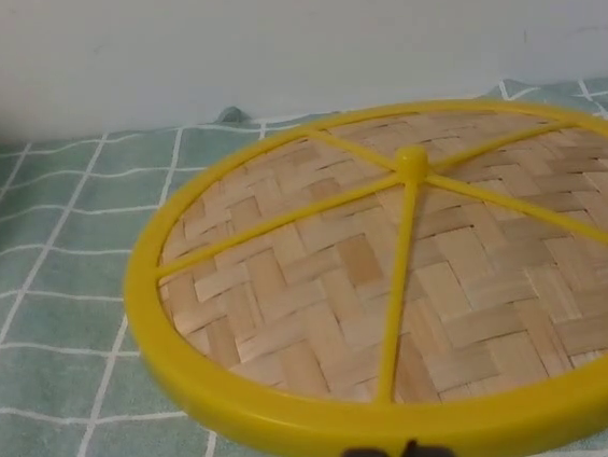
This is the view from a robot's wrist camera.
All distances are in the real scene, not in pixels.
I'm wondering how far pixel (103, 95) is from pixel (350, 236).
Approximately 8.2 in.
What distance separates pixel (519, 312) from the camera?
Approximately 13.2 in.
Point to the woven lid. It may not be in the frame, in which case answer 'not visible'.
(430, 272)
